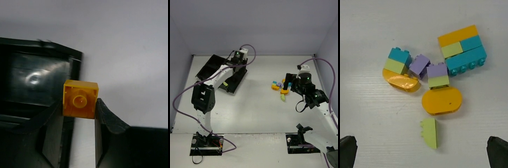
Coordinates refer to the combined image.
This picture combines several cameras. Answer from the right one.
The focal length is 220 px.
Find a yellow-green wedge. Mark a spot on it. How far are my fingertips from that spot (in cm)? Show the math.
Where the fingertips would meet: pixel (420, 141), depth: about 14.9 cm
Yellow-green wedge: pixel (430, 132), depth: about 33.7 cm
Forward = object depth - fingertip depth = 33.7 - 14.9 = 18.8 cm
Right of the fingertips: about 1.6 cm
Down from the fingertips: about 1.3 cm
Total distance = sqrt(forward^2 + right^2 + down^2) = sqrt(18.8^2 + 1.6^2 + 1.3^2) = 18.9 cm
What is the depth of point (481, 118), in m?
0.359
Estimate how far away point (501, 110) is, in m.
0.356
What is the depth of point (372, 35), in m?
0.407
